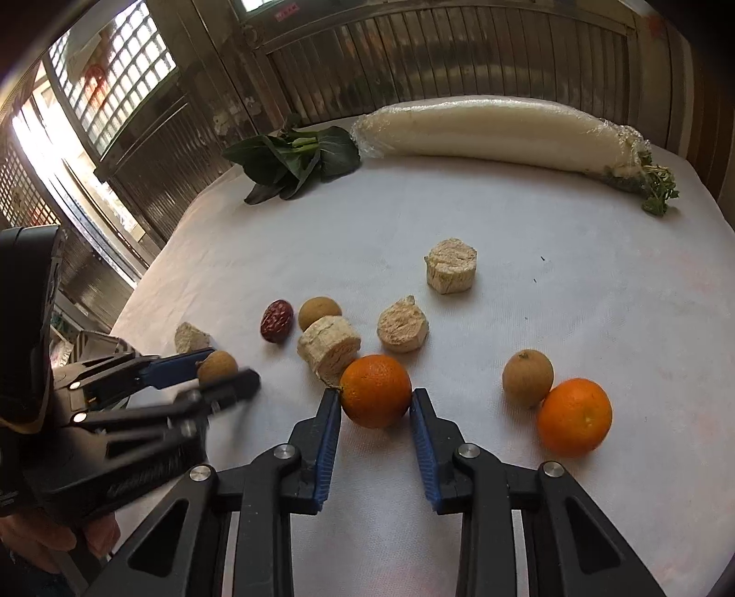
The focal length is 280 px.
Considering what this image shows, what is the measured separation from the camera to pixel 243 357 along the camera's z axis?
177mm

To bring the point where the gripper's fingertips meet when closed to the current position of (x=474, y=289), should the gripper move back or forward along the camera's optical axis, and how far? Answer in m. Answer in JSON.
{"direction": "forward", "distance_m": 0.026}

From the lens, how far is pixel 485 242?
0.172 metres

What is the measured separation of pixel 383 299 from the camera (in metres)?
0.170

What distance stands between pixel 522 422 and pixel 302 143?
37.1 centimetres

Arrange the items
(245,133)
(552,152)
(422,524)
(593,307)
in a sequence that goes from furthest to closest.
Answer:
1. (245,133)
2. (552,152)
3. (593,307)
4. (422,524)

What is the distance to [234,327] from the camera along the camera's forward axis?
19.5cm

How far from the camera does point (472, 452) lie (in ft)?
0.241

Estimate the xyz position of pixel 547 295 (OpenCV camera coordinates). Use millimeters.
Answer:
(102, -17, 139)

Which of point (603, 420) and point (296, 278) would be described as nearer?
point (603, 420)

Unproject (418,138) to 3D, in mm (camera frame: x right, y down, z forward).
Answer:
(48, -185, 231)

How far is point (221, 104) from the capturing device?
15.39 inches

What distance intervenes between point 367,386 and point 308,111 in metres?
0.537

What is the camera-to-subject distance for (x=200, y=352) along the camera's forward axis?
0.532 feet

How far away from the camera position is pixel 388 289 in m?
0.173

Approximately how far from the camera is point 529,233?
166 mm

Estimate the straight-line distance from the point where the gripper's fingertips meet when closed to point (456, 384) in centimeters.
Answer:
4.1

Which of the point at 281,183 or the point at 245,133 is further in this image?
the point at 245,133

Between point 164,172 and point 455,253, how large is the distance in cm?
90.7

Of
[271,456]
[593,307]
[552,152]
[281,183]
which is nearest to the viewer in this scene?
[271,456]

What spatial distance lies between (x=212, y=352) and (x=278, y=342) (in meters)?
0.049

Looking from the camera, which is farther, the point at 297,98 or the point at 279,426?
the point at 297,98

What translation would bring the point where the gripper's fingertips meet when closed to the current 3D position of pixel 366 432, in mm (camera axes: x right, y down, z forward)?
(-3, 15, 0)

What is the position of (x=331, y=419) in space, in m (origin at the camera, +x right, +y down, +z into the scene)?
(-0.014, 0.034, 0.098)

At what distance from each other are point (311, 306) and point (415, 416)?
0.085 meters

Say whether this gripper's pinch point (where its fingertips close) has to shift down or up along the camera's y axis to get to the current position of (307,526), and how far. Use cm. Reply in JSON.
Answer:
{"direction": "down", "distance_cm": 6.0}

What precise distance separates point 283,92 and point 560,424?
1.940 feet
